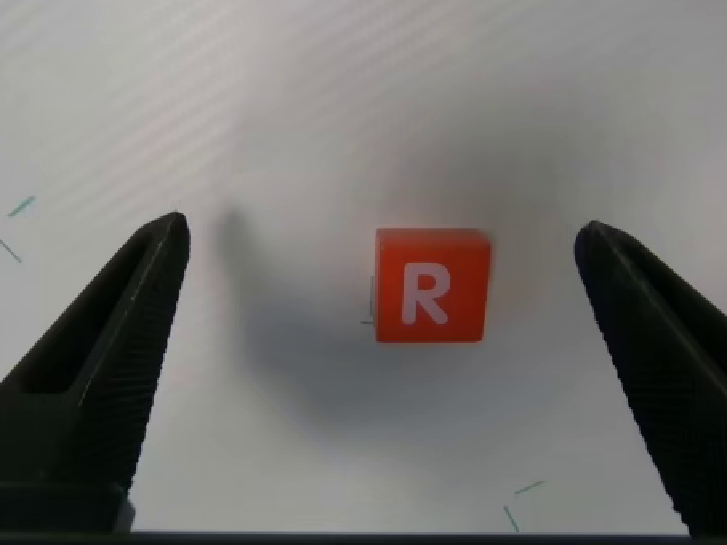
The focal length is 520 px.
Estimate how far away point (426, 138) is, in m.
0.141
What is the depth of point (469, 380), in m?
0.164
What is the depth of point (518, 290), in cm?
15.5
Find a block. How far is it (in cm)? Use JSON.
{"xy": [431, 295], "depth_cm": 13.8}
